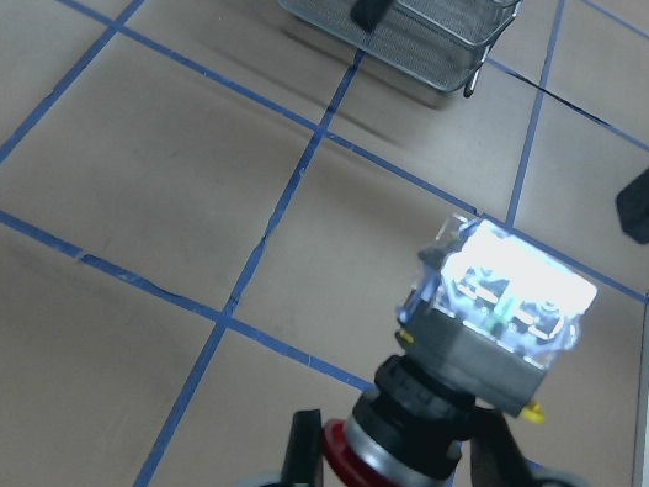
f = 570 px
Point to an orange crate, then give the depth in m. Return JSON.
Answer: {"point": null, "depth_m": null}
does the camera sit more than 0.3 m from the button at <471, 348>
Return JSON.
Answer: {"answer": false}
